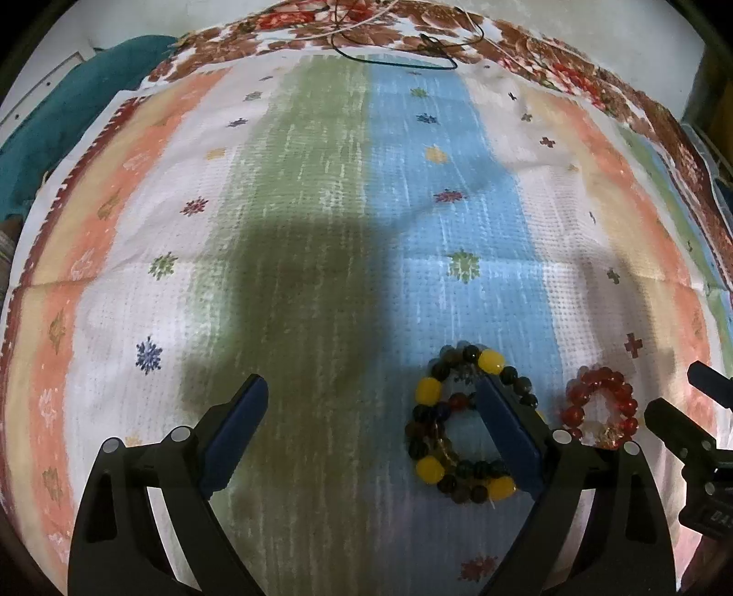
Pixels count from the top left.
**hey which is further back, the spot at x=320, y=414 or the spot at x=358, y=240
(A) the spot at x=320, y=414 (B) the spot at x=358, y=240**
B

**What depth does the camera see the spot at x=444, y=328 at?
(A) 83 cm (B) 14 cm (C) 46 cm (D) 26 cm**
B

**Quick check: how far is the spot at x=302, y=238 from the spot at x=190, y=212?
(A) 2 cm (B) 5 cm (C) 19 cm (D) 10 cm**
D

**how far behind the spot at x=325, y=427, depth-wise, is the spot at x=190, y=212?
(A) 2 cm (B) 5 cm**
B

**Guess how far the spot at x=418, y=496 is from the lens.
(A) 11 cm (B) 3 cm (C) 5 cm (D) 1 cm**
A

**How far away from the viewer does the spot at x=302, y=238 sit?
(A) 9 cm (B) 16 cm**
B

